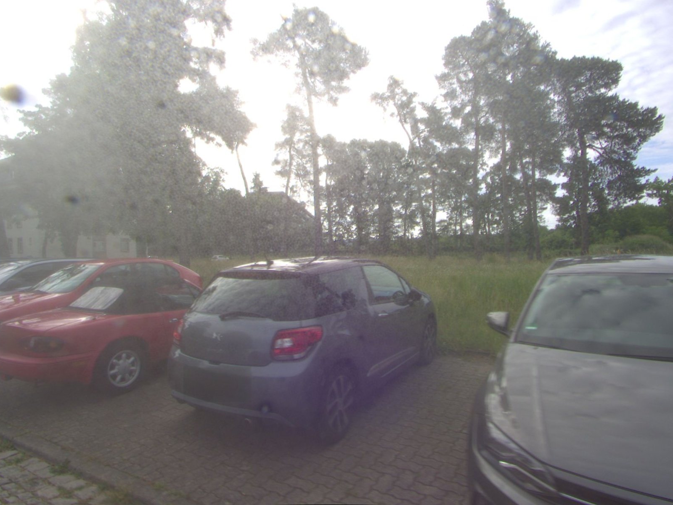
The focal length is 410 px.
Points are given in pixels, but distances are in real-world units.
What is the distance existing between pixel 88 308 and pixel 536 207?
1665 inches

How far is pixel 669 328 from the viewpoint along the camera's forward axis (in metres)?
3.14

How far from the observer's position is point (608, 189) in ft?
127

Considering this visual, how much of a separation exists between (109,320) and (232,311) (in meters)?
2.07

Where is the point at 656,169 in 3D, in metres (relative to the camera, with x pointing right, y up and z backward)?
(28.66, 7.11, -37.95)

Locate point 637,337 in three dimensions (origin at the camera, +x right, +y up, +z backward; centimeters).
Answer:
(284, -77, -397)

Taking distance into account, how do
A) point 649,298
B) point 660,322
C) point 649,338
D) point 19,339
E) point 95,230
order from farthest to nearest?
point 95,230 → point 19,339 → point 649,338 → point 660,322 → point 649,298

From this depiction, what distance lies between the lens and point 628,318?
4032 millimetres

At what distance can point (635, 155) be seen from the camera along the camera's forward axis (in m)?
38.8

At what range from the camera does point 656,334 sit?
10.5 feet

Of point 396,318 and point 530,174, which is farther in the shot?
point 530,174

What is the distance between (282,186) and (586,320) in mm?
60340

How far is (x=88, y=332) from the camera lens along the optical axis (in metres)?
4.27

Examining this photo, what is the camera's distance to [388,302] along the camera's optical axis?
4.53 meters

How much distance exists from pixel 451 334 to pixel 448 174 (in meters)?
51.9

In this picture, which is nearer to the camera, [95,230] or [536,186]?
[95,230]

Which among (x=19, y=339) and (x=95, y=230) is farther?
(x=95, y=230)

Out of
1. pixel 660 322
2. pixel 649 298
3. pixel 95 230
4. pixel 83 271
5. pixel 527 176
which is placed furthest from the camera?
pixel 527 176

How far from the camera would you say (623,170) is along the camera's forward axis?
38.6 m

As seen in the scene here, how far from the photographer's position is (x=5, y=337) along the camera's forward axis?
442cm

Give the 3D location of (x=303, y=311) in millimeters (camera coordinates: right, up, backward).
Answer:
(-264, -443, -3199)

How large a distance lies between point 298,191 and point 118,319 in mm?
56394

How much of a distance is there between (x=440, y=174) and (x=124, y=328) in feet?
180
